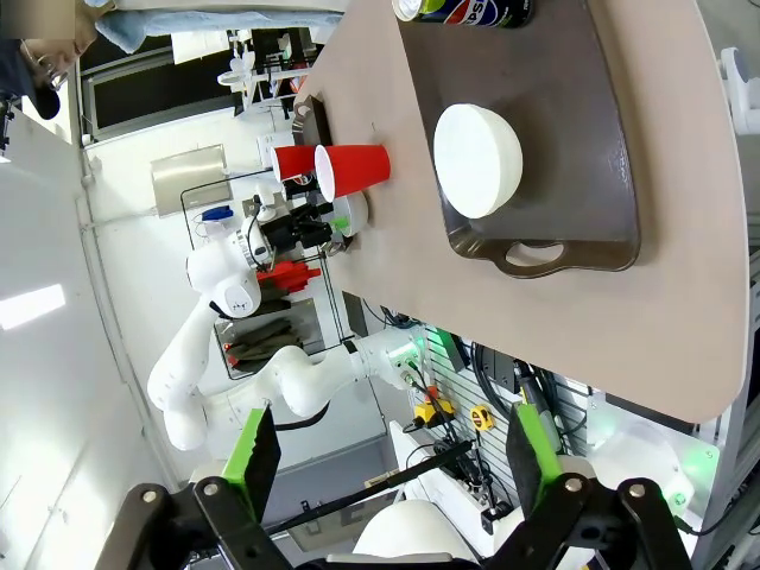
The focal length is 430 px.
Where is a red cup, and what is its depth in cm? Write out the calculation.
Position in the image: (347, 169)
Opposite edges: (317, 174), (390, 171)
Apparent span = sqrt((390 - 317)^2 + (174 - 171)^2) = 73 px
Real span ≈ 12.1 cm
Distance from the camera = focal length * real span / apparent span = 430 * 12.1 / 73 = 71.3 cm
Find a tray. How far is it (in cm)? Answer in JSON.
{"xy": [539, 74], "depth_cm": 33.6}
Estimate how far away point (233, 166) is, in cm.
437.3
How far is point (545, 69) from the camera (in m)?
0.33
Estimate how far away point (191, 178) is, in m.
4.24
